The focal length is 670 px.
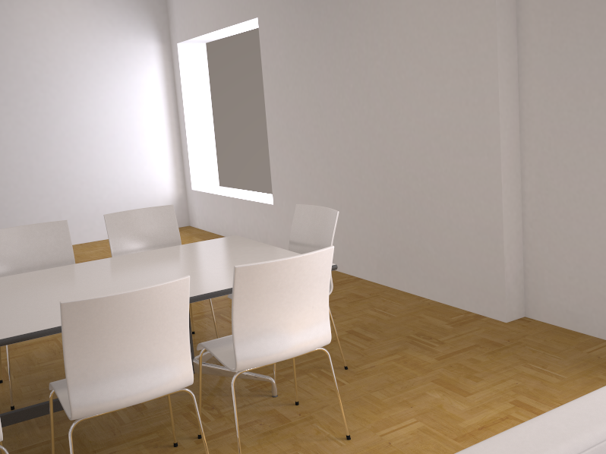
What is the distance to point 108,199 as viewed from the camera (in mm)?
8814

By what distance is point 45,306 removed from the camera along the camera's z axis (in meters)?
3.10

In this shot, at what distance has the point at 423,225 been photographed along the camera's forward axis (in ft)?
16.7

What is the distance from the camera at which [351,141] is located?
5724mm

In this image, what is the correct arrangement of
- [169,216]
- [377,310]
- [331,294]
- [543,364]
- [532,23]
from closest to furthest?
[543,364] < [532,23] < [169,216] < [377,310] < [331,294]

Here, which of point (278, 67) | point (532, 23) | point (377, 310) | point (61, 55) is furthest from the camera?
point (61, 55)

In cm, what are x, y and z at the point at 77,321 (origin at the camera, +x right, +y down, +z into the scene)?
(-79, 33, 241)

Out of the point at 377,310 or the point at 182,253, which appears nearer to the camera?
the point at 182,253

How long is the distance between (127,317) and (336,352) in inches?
78.0

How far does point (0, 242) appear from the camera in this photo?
13.6ft

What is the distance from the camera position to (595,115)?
3854 mm

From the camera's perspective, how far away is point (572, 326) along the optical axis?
13.9ft

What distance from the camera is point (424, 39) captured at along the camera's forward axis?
15.5 feet

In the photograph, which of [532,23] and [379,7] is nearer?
[532,23]

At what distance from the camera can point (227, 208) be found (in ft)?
26.9

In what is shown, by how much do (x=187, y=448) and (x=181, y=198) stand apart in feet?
21.0

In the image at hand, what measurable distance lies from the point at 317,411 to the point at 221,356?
0.72 m

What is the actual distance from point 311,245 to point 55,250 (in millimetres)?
1608

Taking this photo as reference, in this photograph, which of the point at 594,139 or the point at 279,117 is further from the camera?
the point at 279,117

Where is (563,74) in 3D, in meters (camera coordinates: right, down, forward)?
(1.58, -0.92, 4.00)

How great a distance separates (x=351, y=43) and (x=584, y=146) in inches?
88.6

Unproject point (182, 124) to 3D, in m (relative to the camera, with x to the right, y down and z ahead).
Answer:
(-1.61, -1.38, 9.06)

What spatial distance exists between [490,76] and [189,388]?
2667mm
